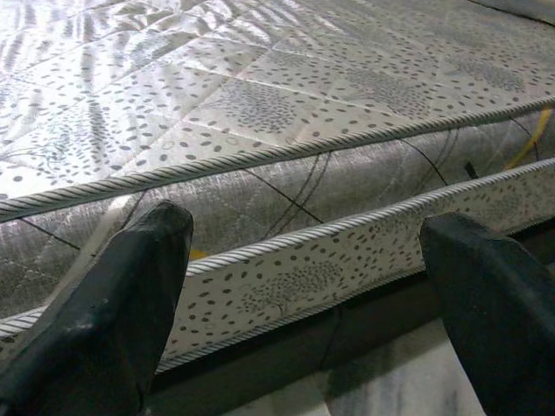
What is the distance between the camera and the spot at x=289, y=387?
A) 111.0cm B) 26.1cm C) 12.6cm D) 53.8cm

D

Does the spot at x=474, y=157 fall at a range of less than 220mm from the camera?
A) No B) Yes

A

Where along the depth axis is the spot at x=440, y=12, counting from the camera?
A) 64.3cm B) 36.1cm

A

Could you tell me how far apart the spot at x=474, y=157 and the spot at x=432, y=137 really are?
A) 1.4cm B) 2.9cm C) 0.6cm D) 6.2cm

D

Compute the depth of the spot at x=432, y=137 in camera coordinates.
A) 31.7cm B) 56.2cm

A

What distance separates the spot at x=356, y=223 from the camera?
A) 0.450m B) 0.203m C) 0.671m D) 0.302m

D

